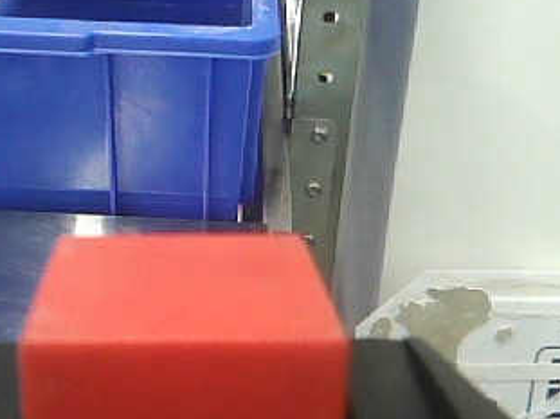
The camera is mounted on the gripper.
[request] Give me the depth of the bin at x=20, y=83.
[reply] 540 mm.
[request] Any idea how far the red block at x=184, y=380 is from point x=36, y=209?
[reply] 531 mm.
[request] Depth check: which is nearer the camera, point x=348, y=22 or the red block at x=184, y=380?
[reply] The red block at x=184, y=380.
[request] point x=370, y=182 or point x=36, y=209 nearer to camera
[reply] Point x=36, y=209.
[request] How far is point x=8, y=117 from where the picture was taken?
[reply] 555 mm.
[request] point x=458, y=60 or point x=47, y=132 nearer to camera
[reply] Point x=47, y=132.
